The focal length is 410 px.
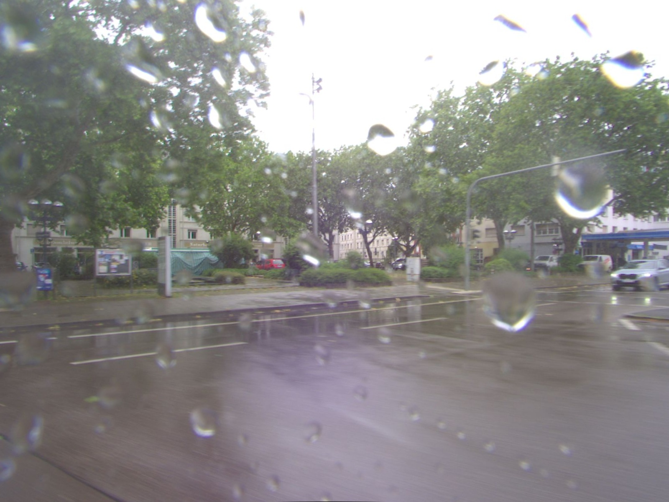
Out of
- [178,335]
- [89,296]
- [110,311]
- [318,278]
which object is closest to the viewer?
[178,335]

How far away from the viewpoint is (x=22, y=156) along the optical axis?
24.7 m

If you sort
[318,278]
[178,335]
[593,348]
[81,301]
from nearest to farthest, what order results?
[593,348] < [178,335] < [81,301] < [318,278]

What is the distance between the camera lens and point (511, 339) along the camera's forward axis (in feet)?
26.8

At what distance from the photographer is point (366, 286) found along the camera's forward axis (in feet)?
75.0

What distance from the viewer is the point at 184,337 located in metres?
8.93

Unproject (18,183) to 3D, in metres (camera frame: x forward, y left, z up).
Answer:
(23.65, 18.37, 3.75)

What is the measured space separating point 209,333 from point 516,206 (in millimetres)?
31966

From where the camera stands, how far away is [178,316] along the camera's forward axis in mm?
12347

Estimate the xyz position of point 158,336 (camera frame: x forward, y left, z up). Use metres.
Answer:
(9.04, 3.91, -1.83)

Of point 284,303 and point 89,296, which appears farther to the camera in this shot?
point 89,296

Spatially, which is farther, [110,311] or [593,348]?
[110,311]

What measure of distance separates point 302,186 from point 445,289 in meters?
33.4

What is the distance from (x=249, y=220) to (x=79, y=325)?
45.3 meters

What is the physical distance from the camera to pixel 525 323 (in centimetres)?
1052

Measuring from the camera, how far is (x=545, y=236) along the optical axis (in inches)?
2404

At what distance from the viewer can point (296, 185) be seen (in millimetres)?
63907

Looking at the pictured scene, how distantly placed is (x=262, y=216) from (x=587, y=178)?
32154 millimetres

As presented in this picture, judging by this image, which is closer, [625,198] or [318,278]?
[318,278]

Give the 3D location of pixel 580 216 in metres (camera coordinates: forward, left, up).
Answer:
(32.95, -19.55, 2.65)

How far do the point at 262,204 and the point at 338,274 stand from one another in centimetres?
2526

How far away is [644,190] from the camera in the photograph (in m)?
36.2

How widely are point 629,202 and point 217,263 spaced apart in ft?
124
